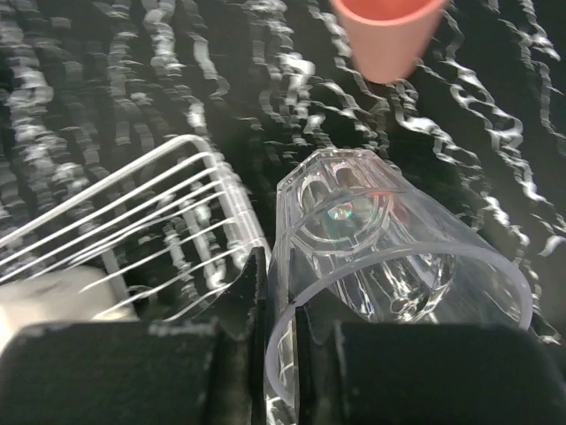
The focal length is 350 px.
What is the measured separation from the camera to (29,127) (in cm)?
45.3

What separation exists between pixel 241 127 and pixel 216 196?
80 mm

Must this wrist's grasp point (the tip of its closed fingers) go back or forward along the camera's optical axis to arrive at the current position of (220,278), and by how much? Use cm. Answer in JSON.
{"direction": "forward", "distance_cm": 22.9}

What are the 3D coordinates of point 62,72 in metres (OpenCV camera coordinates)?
(-0.291, -0.187, 0.444)

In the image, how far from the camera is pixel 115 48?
42.5 centimetres

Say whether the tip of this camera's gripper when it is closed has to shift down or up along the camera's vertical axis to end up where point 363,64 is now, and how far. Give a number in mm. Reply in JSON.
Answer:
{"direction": "up", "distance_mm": 158}

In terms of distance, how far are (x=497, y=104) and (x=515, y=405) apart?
1.182 ft

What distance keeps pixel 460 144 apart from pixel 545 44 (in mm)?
114

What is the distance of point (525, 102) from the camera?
0.31 meters

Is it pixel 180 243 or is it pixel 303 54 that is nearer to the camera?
pixel 303 54

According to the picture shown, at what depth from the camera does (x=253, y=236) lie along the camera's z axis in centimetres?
37.1

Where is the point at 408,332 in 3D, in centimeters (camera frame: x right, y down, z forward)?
(1.2, 1.1, 3.3)

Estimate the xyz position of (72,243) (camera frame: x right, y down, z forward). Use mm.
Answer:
(-267, 33, 427)

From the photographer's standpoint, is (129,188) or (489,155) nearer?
(489,155)

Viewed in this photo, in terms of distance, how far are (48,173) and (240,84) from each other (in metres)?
0.28

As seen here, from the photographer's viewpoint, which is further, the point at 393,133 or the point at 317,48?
the point at 317,48

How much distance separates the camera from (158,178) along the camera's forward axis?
1.318ft

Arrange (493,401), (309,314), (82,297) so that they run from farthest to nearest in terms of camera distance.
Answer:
(82,297), (309,314), (493,401)

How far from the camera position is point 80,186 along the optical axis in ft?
1.41

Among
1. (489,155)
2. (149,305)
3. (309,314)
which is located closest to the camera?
(309,314)

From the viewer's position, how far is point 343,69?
0.35m

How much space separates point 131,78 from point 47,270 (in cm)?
26.4

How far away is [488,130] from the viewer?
0.32 meters

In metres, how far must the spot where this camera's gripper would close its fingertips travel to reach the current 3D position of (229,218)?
0.24

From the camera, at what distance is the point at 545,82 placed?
0.31m

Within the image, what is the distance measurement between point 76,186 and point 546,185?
0.51 metres

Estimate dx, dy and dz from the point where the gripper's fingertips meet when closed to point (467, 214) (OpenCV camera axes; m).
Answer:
(0.171, -0.021, 0.173)
